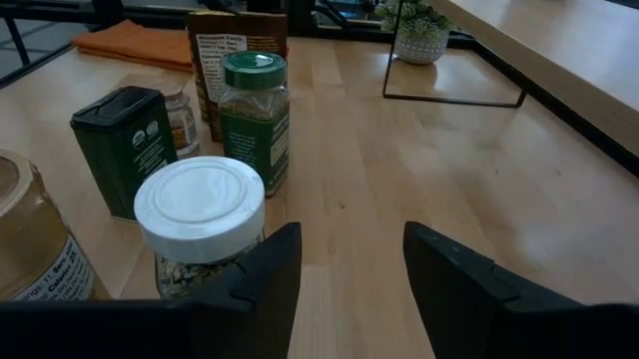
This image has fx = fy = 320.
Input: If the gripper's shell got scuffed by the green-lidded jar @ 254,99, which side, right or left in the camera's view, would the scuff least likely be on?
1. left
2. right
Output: 2
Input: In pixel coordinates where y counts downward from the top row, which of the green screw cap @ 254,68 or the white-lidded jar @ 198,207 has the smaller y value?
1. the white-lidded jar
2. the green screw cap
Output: 2
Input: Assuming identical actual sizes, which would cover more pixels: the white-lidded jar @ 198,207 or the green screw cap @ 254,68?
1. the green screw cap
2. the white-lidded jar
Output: 2
